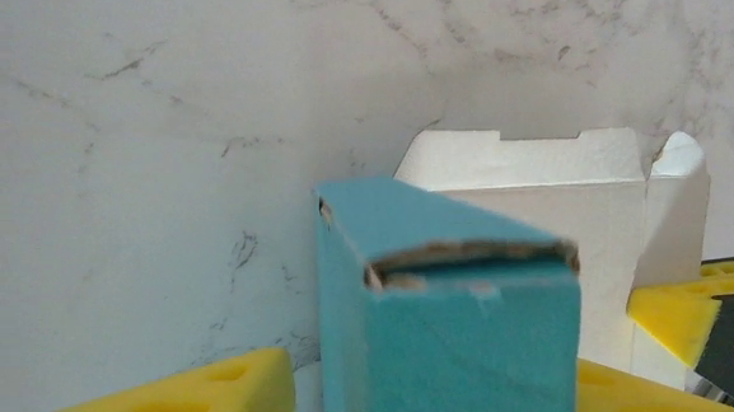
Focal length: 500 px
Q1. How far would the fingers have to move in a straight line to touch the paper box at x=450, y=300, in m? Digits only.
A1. 0.040

